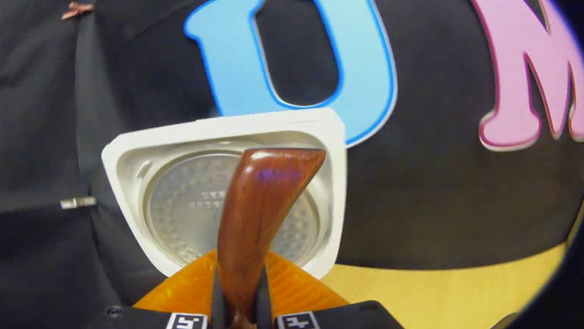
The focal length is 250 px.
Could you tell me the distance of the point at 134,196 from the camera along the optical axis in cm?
17.7

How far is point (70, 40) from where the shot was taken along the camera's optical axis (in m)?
0.399

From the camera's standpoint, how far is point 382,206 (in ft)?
1.126

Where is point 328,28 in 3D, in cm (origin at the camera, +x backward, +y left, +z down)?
(-24.8, -5.4, -18.1)

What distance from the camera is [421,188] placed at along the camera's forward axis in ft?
1.011

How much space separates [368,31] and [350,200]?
0.851ft

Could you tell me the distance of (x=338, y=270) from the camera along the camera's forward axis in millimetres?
499

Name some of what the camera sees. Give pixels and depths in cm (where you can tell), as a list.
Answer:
- lid (170, 197)
- wooden table (425, 303)
- spoon handle (264, 205): 8.4 cm

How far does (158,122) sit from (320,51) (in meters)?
0.342

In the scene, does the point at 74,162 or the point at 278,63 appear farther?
the point at 74,162

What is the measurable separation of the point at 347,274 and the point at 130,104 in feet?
2.118

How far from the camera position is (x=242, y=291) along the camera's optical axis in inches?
3.58

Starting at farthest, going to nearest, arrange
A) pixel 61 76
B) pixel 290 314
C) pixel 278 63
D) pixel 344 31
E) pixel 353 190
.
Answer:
pixel 61 76, pixel 353 190, pixel 278 63, pixel 344 31, pixel 290 314

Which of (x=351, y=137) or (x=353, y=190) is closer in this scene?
(x=351, y=137)

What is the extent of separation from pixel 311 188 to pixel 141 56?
0.440m

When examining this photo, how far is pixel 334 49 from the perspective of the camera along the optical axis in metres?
0.260

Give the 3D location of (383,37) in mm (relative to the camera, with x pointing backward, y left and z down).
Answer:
(-231, -117, -160)

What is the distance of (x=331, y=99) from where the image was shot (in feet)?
0.946
